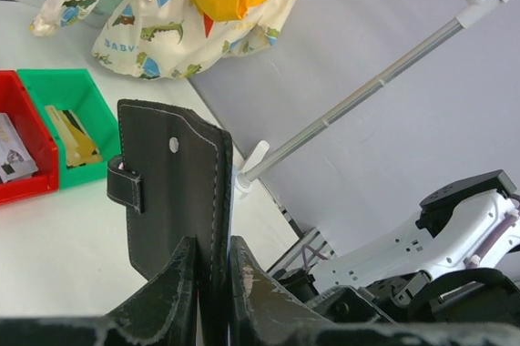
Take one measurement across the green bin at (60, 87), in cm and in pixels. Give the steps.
Physical span ≈ 18.1 cm
Opposite edges: (56, 69), (97, 179)
Apparent span = √((97 - 56)² + (179 - 69)²) = 117 px
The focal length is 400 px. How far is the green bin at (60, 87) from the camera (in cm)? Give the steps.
Distance = focal length × physical span / apparent span = 400 × 18.1 / 117 = 61.9 cm
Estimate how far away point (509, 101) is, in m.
0.68
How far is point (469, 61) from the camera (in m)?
0.69
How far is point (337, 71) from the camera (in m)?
0.83
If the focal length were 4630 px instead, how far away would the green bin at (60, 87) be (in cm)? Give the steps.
Distance = focal length × physical span / apparent span = 4630 × 18.1 / 117 = 716.3 cm
